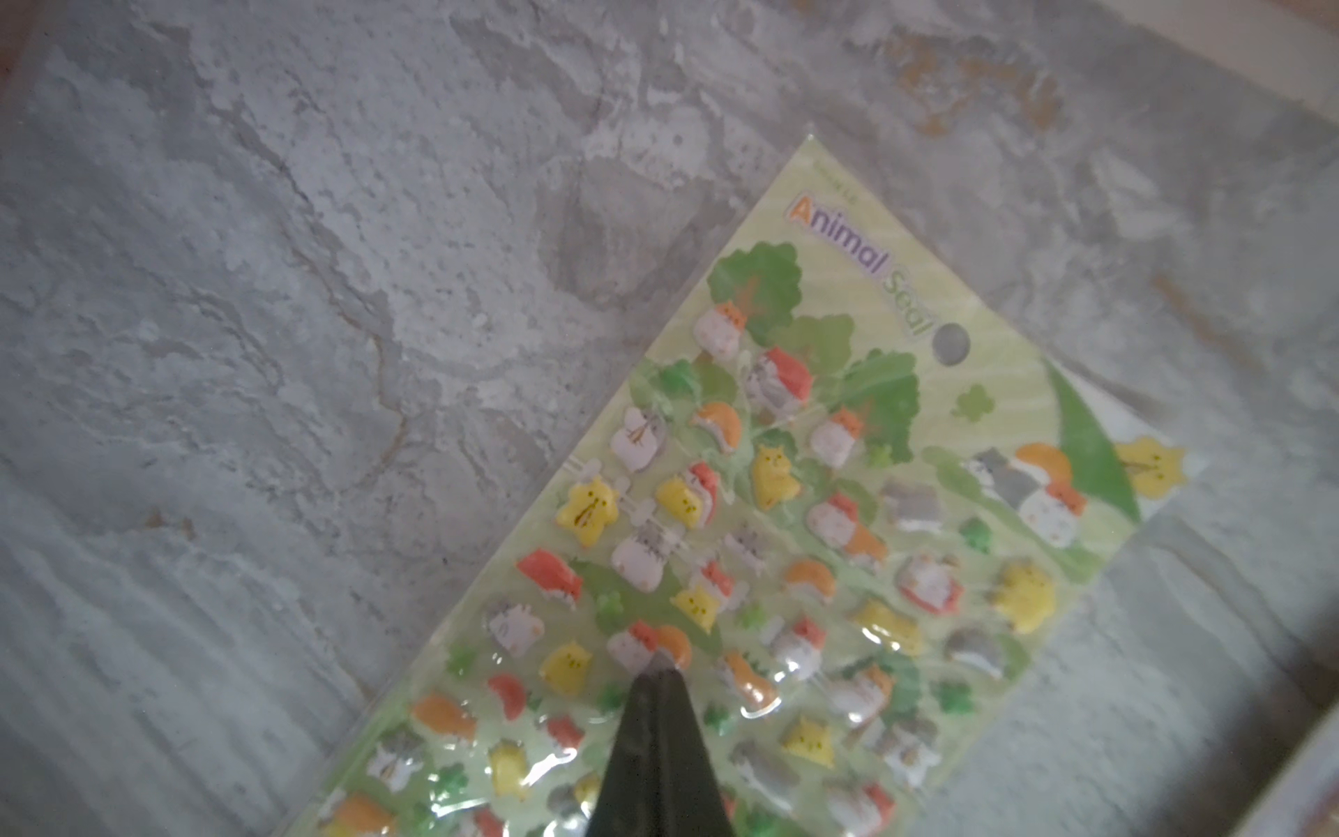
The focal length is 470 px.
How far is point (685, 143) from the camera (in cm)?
9.8
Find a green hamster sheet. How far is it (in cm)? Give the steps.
Pixel: (844, 495)
Edge pixels: (547, 485), (928, 790)
Span in pixels = √((928 − 547)² + (790 − 485)²) = 488 px
Actual span ≈ 9.8 cm
Depth = focal length × actual span / span in pixels = 470 × 9.8 / 488 = 9.4 cm
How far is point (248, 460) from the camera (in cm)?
10.0
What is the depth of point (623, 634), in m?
0.10
